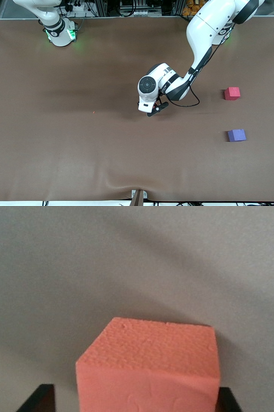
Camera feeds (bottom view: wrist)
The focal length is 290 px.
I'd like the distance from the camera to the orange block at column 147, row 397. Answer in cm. Approximately 11.9 cm.
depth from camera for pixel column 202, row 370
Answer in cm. It's about 11.7 cm away.
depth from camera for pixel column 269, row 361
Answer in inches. Roughly 6.3 in from the viewpoint.
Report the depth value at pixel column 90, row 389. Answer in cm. I'd estimate 12.4 cm.
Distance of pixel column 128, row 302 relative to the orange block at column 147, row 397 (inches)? 2.5 in or so.
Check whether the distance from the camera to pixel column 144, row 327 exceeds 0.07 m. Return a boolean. True
